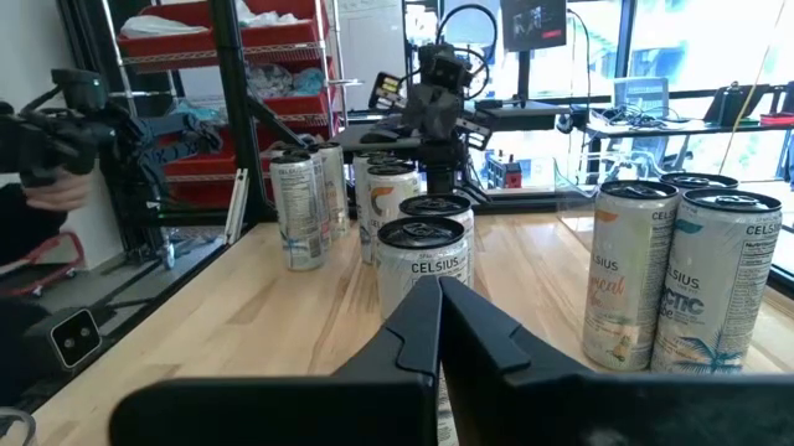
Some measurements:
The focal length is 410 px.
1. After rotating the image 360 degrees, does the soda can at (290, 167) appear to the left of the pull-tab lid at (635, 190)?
Yes.
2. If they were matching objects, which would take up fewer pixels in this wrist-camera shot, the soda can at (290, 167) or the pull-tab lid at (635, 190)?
The soda can.
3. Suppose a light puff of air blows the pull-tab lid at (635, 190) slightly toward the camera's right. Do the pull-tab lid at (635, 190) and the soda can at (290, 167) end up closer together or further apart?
Further apart.
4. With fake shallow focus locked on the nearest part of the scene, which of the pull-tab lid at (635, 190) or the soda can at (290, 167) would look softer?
The soda can.
